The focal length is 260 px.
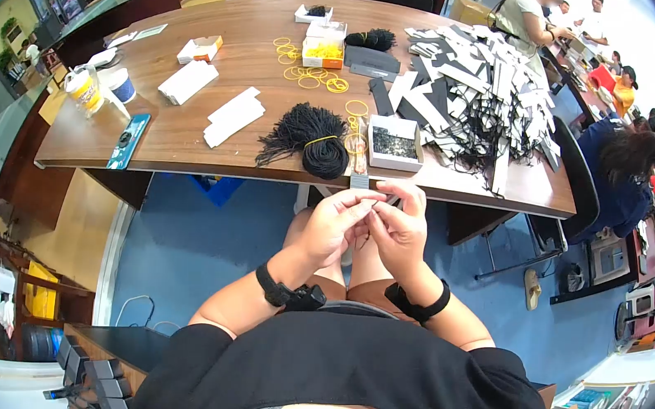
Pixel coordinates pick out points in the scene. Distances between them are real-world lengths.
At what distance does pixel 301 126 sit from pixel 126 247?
1.251 meters

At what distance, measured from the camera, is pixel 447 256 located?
47.02 inches

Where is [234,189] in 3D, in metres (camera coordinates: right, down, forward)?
(-0.413, -0.069, 1.083)

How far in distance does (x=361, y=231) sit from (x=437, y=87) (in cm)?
38.0

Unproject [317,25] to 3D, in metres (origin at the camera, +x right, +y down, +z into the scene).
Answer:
(-0.025, -0.524, 0.609)

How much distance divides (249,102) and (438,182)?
0.419 metres

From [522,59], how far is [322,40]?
0.719 meters

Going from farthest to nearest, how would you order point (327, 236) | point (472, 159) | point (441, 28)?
point (441, 28)
point (472, 159)
point (327, 236)

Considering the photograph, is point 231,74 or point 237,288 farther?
point 231,74

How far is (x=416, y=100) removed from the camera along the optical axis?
1.636 ft

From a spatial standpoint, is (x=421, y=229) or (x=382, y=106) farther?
(x=382, y=106)

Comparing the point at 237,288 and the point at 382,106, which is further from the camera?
the point at 382,106

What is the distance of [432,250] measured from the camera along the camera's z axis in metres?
1.212

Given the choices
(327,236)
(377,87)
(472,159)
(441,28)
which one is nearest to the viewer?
(327,236)

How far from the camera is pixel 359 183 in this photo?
0.433 metres

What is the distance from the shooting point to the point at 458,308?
0.336 m

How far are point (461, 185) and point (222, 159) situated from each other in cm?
46.6

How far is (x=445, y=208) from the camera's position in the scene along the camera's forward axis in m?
1.222

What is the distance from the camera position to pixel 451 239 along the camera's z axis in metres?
1.212

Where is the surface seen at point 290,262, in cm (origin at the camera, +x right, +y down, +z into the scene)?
(-4.8, 7.4, 31.8)

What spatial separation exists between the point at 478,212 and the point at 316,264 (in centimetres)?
118.7

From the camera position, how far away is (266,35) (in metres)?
0.626

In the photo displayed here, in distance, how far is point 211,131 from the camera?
46.0 centimetres
